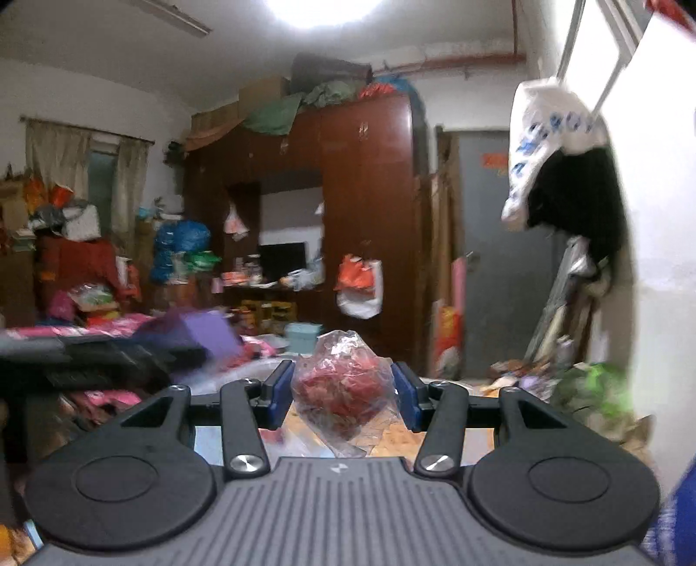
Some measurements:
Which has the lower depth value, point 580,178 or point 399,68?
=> Point 580,178 is nearer.
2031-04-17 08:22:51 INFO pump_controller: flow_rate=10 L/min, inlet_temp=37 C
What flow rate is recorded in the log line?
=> 10 L/min
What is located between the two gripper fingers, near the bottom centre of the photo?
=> A clear plastic bag with red contents
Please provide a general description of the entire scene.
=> A black gripper with blue parts holds a transparent plastic package with red contents in the foreground. Behind it is a crowded room with a tall brown wardrobe, many bags and household belongings, and a grey door. A bright light shines from the ceiling, and a curtained window is on the left.
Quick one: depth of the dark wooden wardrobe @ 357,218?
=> It's roughly 2.45 m from the lens.
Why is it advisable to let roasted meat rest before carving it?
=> Resting helps the meat retain its juices when it is carved.
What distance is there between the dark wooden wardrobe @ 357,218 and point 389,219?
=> Close to 0.26 m.
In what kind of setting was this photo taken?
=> The photo was taken in a cluttered indoor living space.
